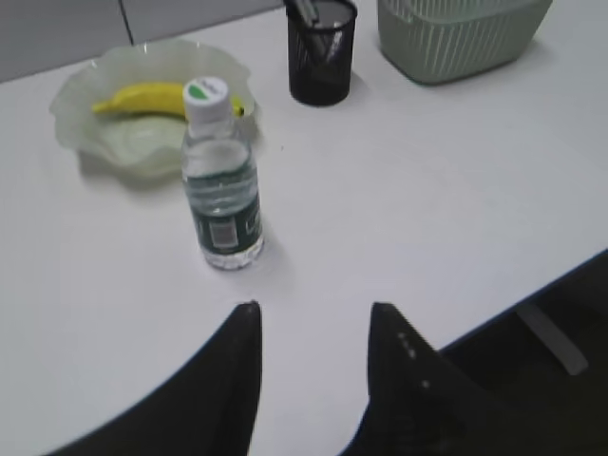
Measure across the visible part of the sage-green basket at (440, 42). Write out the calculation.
True size ≈ 19.2 cm
Edges: (381, 42), (529, 42)
Apparent size = 529 - 381 = 148 px
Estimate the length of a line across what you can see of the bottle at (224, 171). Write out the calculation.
True size ≈ 5.5 cm
Edges: (182, 177), (256, 168)
Apparent size = √((256 - 182)² + (177 - 168)²) = 75 px
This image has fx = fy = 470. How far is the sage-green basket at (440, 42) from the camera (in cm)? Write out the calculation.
Distance = focal length × true size / apparent size = 470 × 19.2 / 148 = 61.0 cm
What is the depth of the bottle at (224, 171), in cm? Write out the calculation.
Distance = focal length × true size / apparent size = 470 × 5.5 / 75 = 34.5 cm
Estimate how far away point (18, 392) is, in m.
0.35
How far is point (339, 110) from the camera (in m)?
0.56
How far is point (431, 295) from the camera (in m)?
0.40
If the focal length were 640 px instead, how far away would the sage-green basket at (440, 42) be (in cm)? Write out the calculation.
Distance = focal length × true size / apparent size = 640 × 19.2 / 148 = 83.0 cm
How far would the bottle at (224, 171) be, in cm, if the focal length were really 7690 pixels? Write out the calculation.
Distance = focal length × true size / apparent size = 7690 × 5.5 / 75 = 563.9 cm
